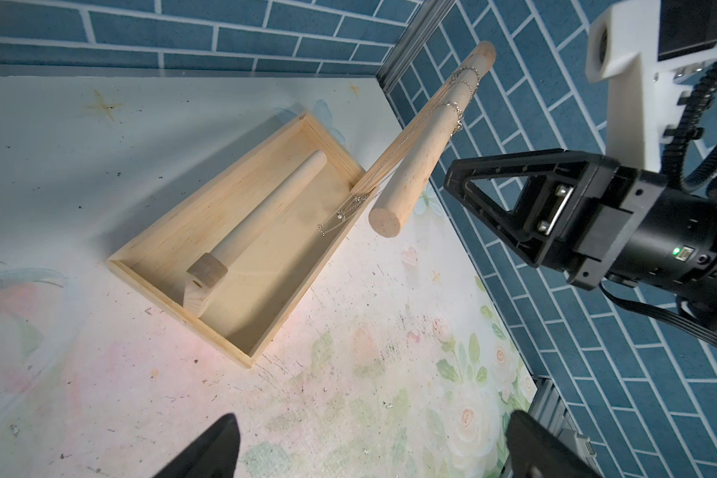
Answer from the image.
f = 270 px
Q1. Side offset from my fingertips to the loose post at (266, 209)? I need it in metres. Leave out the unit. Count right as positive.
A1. -0.079

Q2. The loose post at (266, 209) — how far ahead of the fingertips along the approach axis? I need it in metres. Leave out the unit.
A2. 0.134

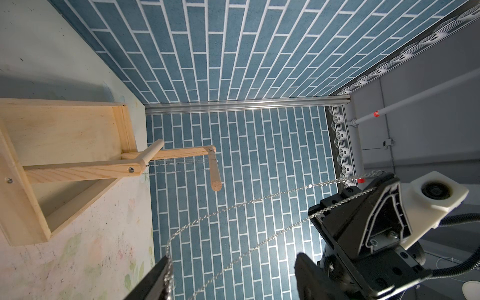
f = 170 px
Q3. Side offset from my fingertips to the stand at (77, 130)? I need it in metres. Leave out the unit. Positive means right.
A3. -0.282

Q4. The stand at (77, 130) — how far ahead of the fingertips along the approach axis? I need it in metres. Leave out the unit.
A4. 0.232

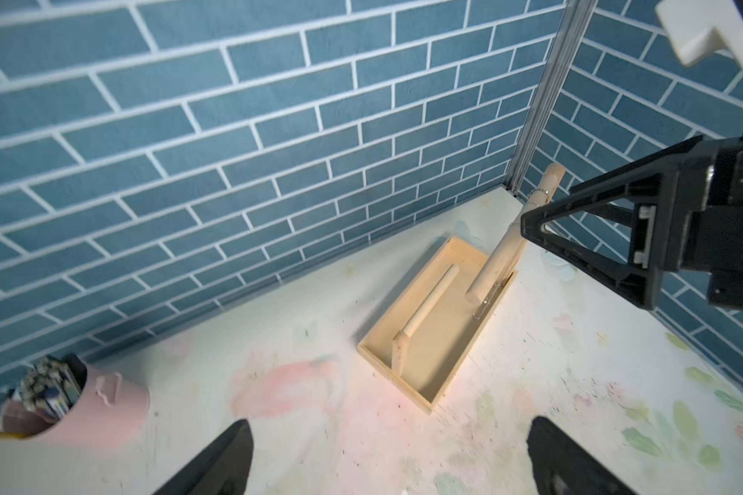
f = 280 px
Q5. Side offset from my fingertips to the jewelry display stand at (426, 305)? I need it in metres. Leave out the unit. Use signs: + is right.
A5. 0.049

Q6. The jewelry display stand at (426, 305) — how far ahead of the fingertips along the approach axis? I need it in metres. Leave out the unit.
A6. 0.254

